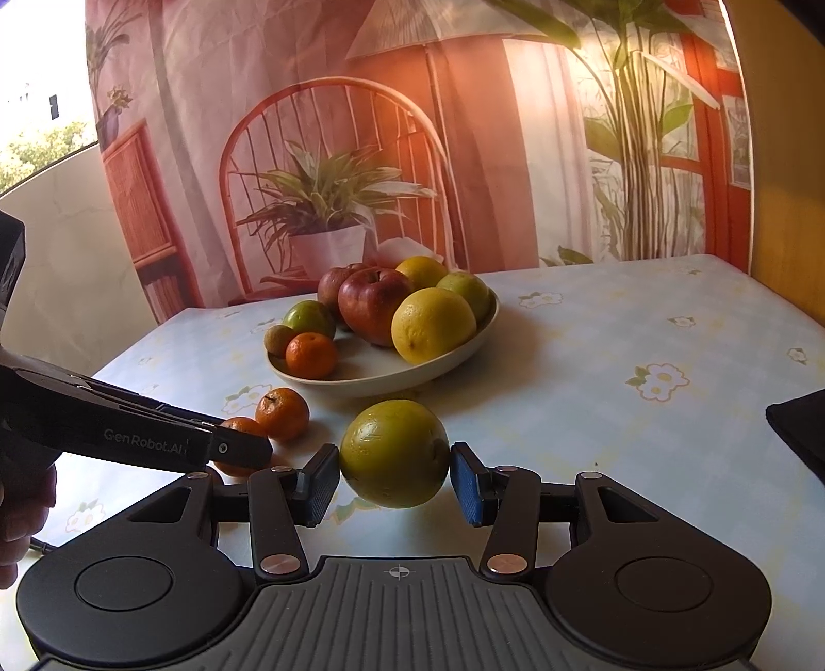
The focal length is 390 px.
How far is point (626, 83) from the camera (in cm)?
35.6
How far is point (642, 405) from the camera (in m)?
0.193
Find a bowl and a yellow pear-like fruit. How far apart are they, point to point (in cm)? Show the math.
Bowl: at (376, 381), depth: about 23.5 cm
Yellow pear-like fruit: at (433, 320), depth: about 24.2 cm
Gap across the image: about 5.2 cm
Depth gap = 24.2 - 23.5 = 0.7 cm
Distance = sqrt(gap across the image^2 + depth gap^2) = sqrt(5.2^2 + 0.7^2) = 5.2 cm
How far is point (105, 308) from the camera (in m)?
0.859
